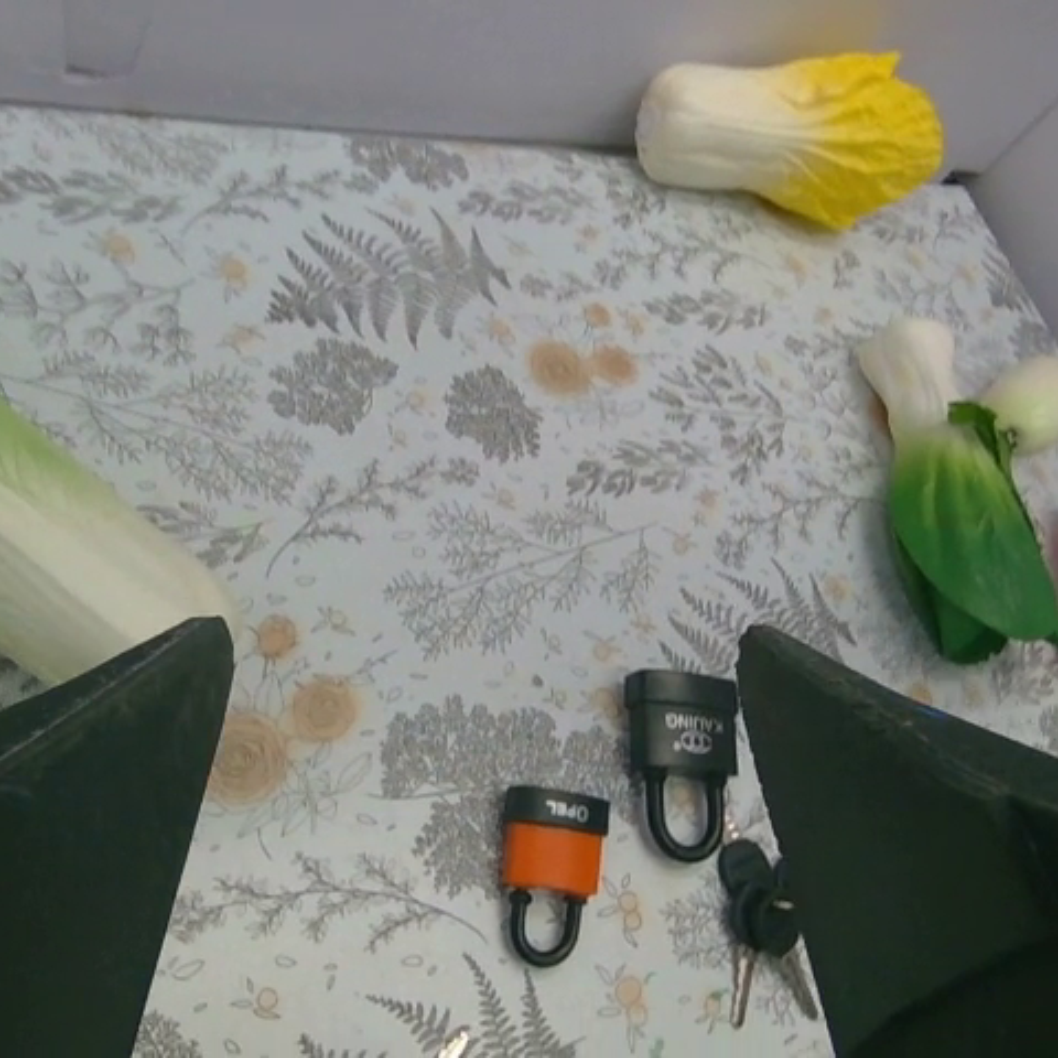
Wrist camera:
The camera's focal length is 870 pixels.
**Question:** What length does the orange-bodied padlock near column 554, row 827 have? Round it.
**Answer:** 7 cm.

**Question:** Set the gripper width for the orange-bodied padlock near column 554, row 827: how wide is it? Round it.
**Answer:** 4 cm.

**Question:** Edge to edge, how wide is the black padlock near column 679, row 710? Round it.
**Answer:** 5 cm.

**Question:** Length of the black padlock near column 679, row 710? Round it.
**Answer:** 9 cm.

